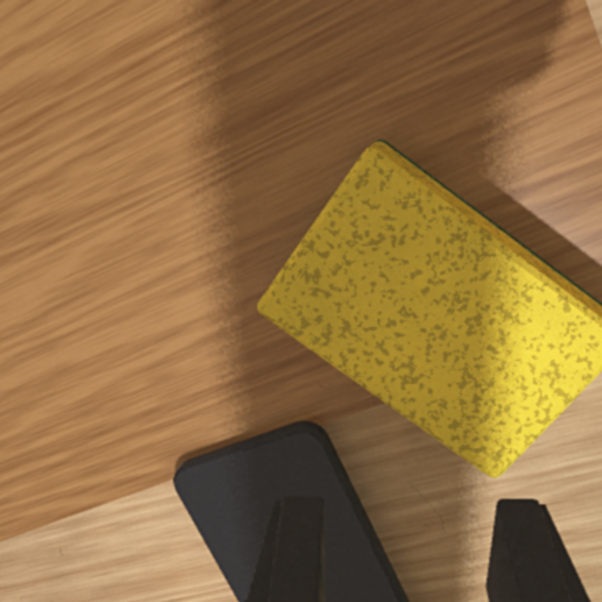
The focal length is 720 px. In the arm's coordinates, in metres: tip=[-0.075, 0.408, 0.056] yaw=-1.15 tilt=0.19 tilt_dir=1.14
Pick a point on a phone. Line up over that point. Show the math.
Phone: pixel (356, 552)
Where the gripper would land: (430, 326)
Error right in the picture ~ -0.028 m
Error up in the picture ~ -0.111 m
Picture right, in the arm's axes = (cos(yaw), sin(yaw)) = (cos(-1.15), sin(-1.15)) = (0.408, -0.913)
Picture up, in the arm's axes = (-sin(yaw), cos(yaw)) = (0.913, 0.408)
Move = error right * picture right + error up * picture up = -0.028 * (0.408, -0.913) + (-0.111) * (0.913, 0.408) = (-0.113, -0.020) m
Target = tip + move = (-0.075, 0.408) + (-0.113, -0.020) = (-0.188, 0.388) m
Length of the move = sqrt((-0.113)**2 + (-0.020)**2) = 0.115 m
Already lined up (within 0.02 m)? 0.115 >= 0.02, so no
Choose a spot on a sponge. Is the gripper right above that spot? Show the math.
Sponge: pixel (440, 312)
Where the gripper would land: (430, 326)
Error right in the picture ~ 0.003 m
Error up in the picture ~ 0.005 m
Picture right, in the arm's axes = (cos(yaw), sin(yaw)) = (cos(-1.15), sin(-1.15)) = (0.408, -0.913)
Picture up, in the arm's axes = (-sin(yaw), cos(yaw)) = (0.913, 0.408)
Move = error right * picture right + error up * picture up = 0.003 * (0.408, -0.913) + 0.005 * (0.913, 0.408) = (0.006, -0.001) m
Target = tip + move = (-0.075, 0.408) + (0.006, -0.001) = (-0.069, 0.407) m
Length of the move = sqrt(0.006**2 + (-0.001)**2) = 0.006 m
Lined up (within 0.02 m)? 0.006 < 0.02, so yes
